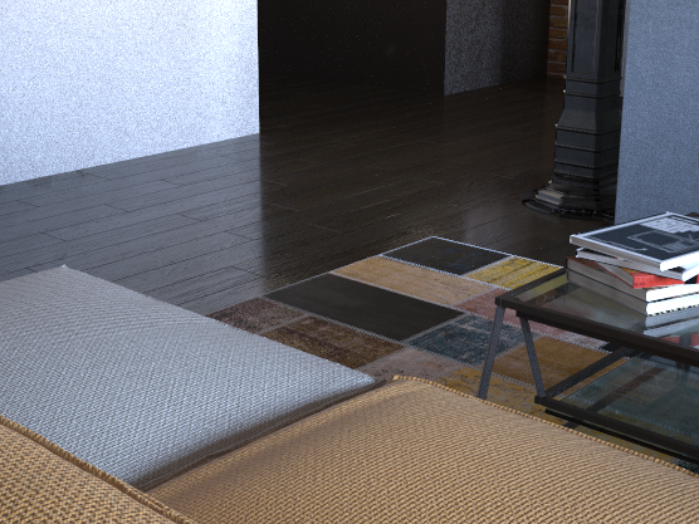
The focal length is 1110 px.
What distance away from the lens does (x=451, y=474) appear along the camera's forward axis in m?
1.33

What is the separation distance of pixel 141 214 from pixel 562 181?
1.53 meters

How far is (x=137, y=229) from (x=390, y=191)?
104cm

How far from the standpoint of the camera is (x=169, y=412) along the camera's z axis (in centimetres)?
158

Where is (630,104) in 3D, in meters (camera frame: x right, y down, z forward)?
(0.92, -0.52, 3.68)

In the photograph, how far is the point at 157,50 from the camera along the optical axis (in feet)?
16.0

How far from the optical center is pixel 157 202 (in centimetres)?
415

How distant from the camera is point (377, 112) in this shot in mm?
5987

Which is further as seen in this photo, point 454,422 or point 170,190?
point 170,190

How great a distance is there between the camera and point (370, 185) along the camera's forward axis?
14.5ft

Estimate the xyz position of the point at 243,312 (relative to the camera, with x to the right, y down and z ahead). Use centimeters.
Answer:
(-29, 14, 301)

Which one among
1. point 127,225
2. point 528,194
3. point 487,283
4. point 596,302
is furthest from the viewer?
point 528,194

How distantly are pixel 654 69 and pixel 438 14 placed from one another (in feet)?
9.75

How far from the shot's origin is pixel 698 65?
3.50 m

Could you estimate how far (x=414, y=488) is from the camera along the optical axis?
130 cm

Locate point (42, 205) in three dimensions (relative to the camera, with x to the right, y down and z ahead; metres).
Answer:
(-1.15, -0.21, 4.11)

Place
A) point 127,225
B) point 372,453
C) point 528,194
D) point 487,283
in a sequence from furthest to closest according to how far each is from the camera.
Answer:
point 528,194 → point 127,225 → point 487,283 → point 372,453

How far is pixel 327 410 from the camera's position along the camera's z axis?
62.0 inches

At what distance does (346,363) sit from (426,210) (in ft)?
4.84

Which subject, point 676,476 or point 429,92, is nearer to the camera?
point 676,476

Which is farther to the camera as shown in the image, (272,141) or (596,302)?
(272,141)

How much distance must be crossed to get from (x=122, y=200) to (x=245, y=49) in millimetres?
1376

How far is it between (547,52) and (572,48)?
3393 mm
